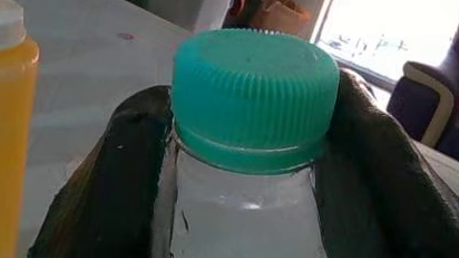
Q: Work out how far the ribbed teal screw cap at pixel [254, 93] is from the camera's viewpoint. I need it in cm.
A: 6.8 cm.
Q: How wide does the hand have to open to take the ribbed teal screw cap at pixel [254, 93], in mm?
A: 27 mm.
